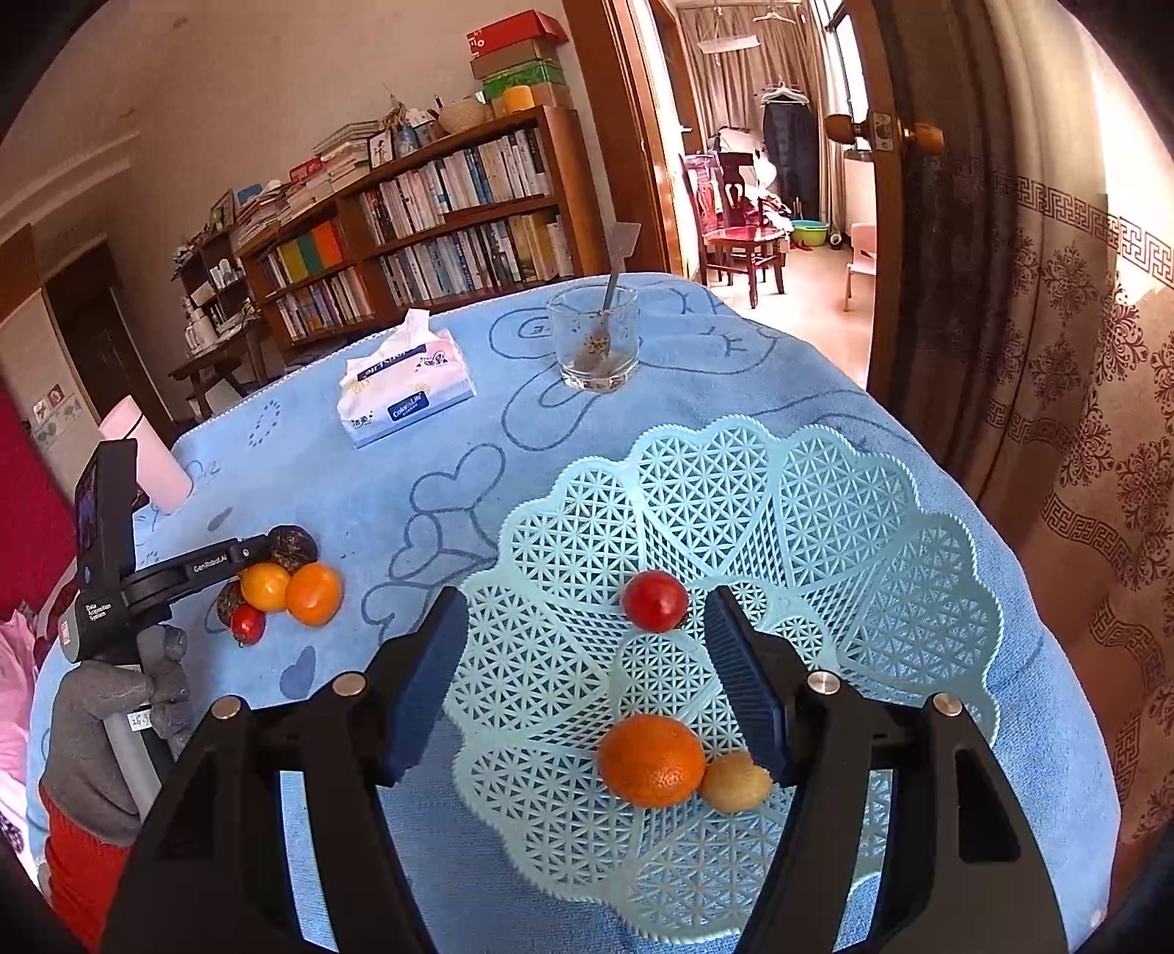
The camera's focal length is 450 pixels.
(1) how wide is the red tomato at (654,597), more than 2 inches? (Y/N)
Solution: N
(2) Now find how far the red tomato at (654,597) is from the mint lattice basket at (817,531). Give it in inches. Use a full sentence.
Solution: The estimated distance from the red tomato at (654,597) to the mint lattice basket at (817,531) is 3.4 inches.
